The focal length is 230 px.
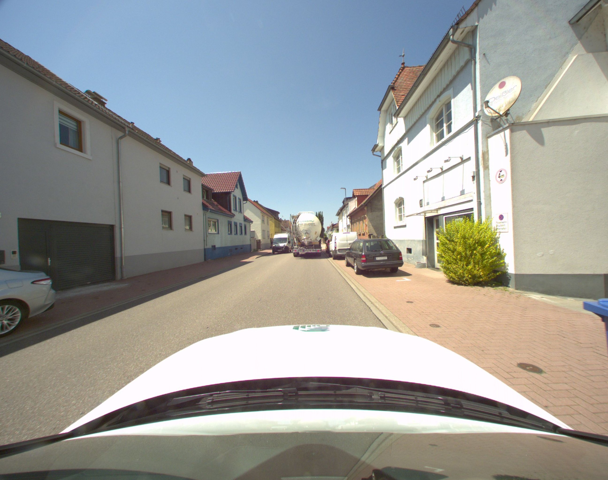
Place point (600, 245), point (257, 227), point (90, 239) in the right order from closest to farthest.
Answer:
point (600, 245)
point (90, 239)
point (257, 227)

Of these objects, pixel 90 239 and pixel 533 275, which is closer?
pixel 533 275

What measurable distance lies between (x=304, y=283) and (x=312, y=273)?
259 centimetres

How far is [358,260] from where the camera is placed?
9319 millimetres

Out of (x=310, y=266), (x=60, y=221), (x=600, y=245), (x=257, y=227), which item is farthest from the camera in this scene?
(x=257, y=227)

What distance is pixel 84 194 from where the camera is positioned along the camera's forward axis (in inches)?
342

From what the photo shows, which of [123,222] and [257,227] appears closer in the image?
[123,222]

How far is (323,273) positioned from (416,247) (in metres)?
4.70

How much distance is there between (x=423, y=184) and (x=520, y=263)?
17.3 ft

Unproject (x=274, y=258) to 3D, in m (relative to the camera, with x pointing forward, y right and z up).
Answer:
(20.56, -3.10, -1.74)

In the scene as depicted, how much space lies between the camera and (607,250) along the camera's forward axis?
5.69m

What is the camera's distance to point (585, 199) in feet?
18.9

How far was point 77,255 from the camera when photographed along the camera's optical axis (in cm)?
845

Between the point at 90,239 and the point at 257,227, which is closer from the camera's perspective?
the point at 90,239

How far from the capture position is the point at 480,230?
6.35 m

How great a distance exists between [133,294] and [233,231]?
1863 cm

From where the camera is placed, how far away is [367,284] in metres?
7.38

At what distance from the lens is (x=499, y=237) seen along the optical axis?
634 cm

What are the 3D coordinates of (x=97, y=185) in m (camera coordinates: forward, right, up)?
(9.24, -8.56, 2.15)

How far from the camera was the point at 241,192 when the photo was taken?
2890 cm

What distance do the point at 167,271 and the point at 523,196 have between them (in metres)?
14.9

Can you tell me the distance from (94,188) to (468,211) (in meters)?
13.9

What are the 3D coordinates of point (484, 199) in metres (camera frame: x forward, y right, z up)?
(6.61, 5.14, 1.13)
